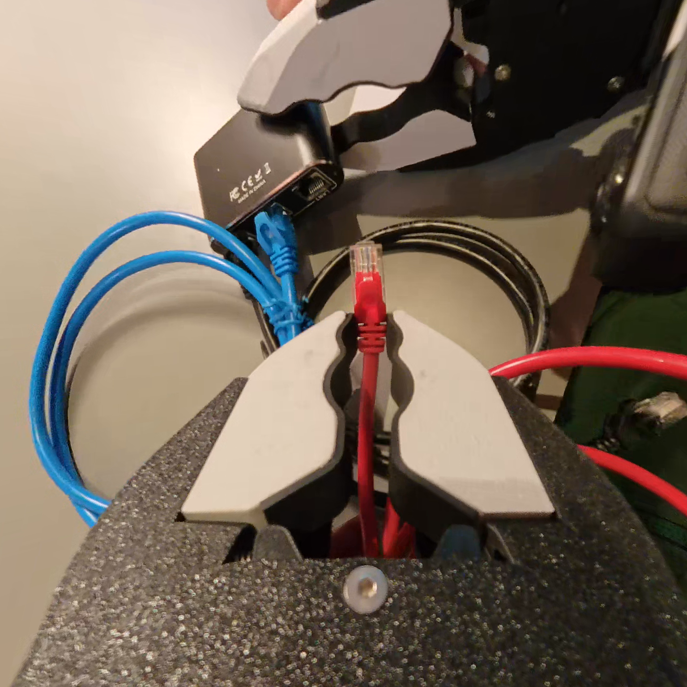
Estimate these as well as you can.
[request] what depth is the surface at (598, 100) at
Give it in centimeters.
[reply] 13.0
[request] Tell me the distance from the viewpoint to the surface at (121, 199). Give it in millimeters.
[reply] 226
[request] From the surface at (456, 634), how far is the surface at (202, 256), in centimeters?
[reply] 16.6
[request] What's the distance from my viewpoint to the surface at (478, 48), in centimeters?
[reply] 14.7
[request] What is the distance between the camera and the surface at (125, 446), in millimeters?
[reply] 188
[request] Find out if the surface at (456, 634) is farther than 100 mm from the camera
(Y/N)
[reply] N
